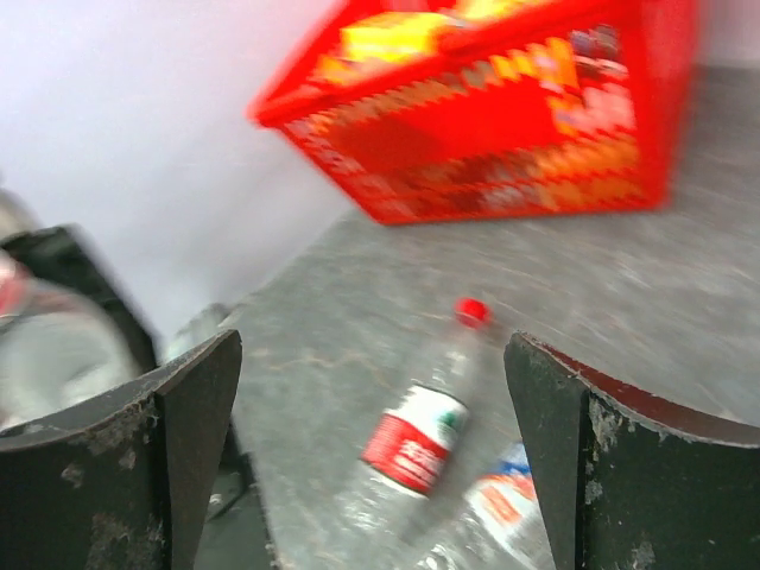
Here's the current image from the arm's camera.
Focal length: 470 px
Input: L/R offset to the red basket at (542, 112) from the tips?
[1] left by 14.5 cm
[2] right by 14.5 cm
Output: 2
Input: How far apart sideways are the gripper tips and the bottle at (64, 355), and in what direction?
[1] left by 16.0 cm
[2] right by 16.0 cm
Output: 1
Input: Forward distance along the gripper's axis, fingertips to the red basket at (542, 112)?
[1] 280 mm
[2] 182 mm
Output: 1
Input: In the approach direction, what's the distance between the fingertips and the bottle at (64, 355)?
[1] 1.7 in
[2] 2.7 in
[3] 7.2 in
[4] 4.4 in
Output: 1
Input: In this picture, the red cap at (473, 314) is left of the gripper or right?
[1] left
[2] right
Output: 2
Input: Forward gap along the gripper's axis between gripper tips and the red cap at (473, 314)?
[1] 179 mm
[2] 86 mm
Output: 1
